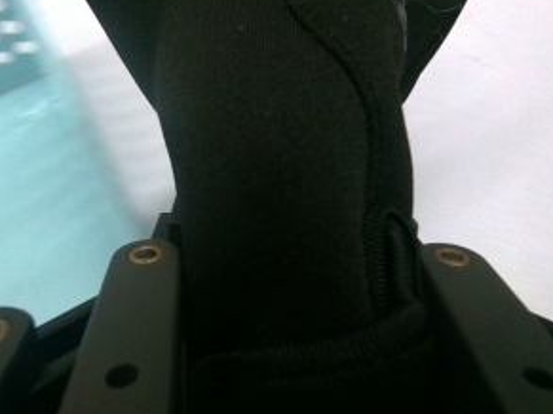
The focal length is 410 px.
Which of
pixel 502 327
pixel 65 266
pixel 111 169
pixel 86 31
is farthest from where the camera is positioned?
pixel 86 31

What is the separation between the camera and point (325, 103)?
0.074 m

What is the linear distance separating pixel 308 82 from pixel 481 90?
221mm

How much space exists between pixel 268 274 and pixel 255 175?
1.8cm

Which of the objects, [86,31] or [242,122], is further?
[86,31]

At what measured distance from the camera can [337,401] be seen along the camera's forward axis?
6.7cm

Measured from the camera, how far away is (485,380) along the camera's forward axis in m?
0.055

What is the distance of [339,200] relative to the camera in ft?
0.242

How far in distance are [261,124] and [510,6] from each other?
28.3 centimetres

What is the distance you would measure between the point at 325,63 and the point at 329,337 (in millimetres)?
48

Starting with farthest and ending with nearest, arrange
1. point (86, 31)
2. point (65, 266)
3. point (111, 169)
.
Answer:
1. point (86, 31)
2. point (111, 169)
3. point (65, 266)

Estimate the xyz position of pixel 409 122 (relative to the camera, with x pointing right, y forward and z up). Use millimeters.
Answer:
(77, 246, 50)

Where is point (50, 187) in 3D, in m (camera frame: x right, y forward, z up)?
(-0.127, 0.222, 0.011)

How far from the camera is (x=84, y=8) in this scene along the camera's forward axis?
10.56 inches

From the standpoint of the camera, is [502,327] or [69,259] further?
[69,259]

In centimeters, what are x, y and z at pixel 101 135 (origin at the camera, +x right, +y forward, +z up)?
(-10.3, 23.5, 4.2)

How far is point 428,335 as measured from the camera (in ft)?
0.237

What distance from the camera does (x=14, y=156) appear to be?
227mm

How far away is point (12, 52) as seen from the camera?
226mm

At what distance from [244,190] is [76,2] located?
0.895 feet

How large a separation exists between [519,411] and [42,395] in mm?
64

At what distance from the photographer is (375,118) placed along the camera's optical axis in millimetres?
78

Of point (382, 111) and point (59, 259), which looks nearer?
point (382, 111)
